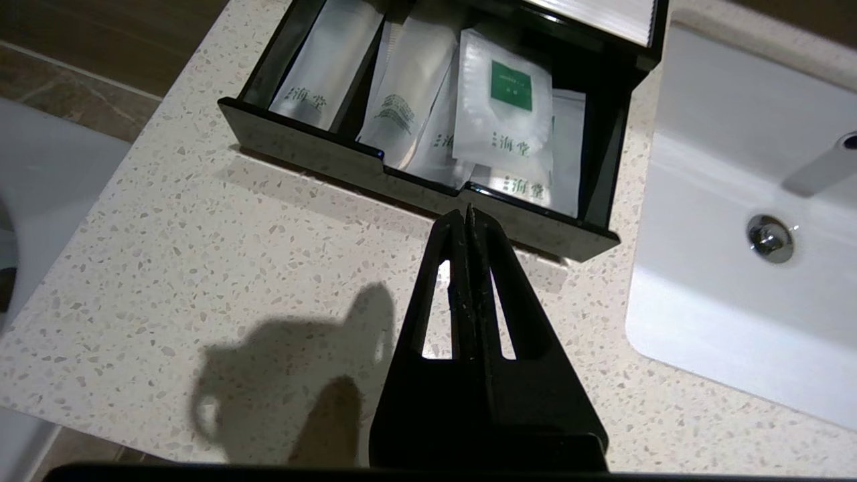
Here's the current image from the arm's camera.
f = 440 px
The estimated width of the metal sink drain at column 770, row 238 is 5.8 cm.
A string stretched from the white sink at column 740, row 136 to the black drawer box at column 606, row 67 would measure 29.7 cm.
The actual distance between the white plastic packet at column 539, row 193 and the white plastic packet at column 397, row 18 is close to 14.4 cm.
